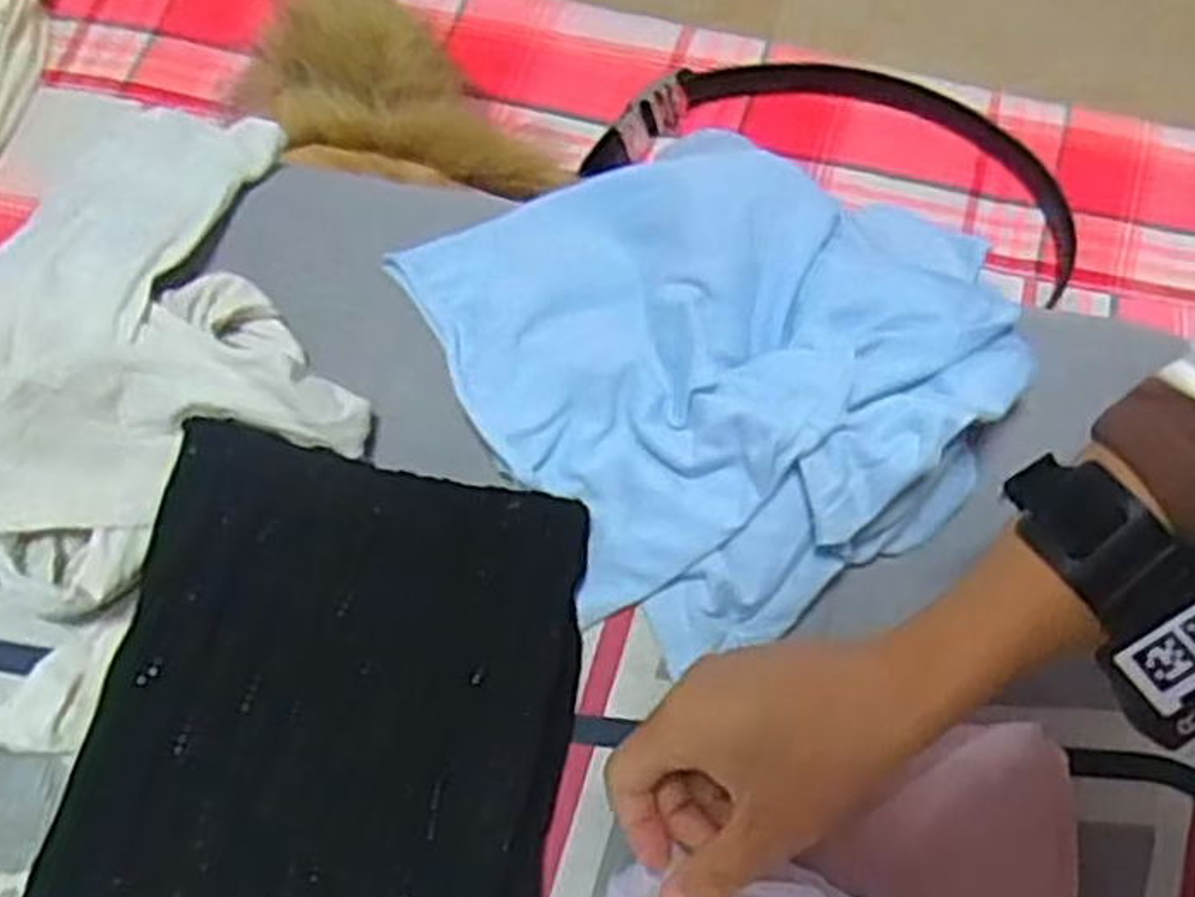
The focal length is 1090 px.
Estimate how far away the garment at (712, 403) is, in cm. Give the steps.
Edges: (518, 486), (960, 234)
Actual span: about 22.9 cm
Span in the image = sqrt((960 - 518)^2 + (486 - 234)^2) = 509 px
Distance = focal length * actual span / span in the image = 1090 * 22.9 / 509 = 49.0 cm
